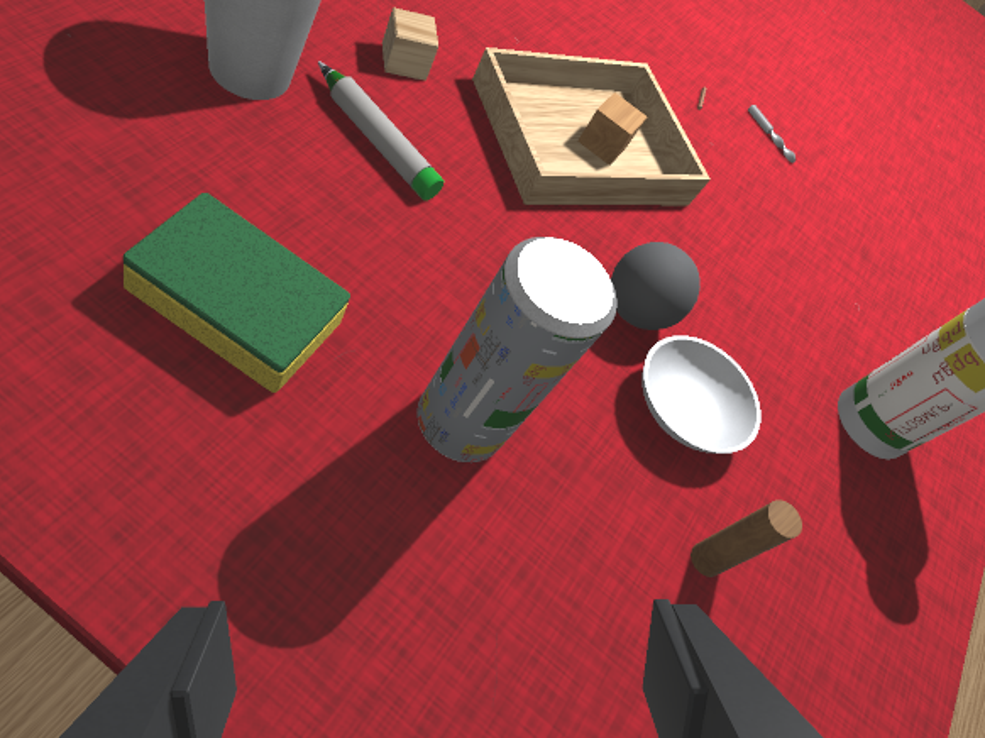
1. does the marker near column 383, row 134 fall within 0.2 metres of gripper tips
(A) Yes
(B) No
B
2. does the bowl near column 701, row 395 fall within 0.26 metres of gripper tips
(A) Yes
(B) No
B
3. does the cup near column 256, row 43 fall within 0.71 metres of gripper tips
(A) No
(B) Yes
B
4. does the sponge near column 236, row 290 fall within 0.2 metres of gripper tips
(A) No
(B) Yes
A
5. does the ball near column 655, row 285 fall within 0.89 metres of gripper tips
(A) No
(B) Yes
B
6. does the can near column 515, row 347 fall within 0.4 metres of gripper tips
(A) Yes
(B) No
A
